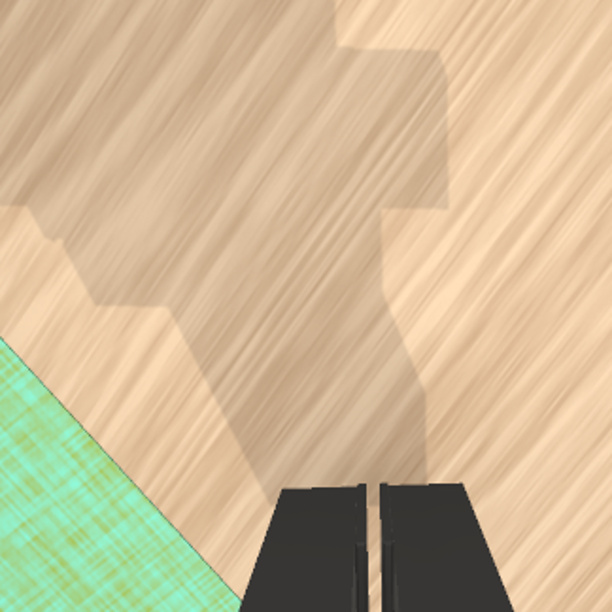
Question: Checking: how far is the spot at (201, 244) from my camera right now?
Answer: 4.0 inches.

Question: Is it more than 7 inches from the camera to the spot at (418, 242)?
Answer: No.

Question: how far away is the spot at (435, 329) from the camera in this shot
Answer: 3.8 inches.

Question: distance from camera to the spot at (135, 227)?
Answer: 4.1 inches.

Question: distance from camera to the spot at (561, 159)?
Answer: 3.5 inches.

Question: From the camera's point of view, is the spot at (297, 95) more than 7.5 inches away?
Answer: No.

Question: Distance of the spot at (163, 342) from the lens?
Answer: 4.2 inches.

